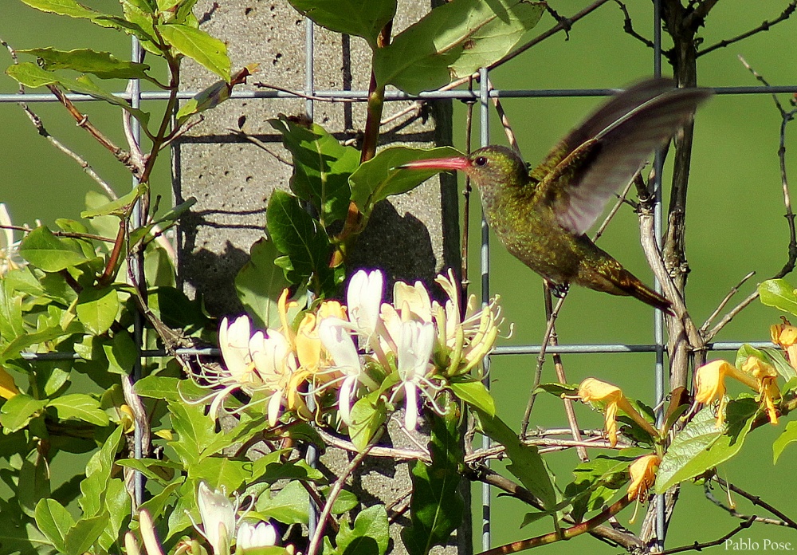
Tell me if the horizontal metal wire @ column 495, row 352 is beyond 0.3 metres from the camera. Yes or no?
yes
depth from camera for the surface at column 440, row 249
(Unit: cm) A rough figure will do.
47 centimetres
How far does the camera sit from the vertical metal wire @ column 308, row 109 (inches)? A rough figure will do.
18 inches
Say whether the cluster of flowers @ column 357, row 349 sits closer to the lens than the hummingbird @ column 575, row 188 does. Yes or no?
yes
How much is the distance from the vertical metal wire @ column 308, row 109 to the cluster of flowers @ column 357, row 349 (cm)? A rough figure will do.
10 centimetres
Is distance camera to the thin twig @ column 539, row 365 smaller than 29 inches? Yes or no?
yes
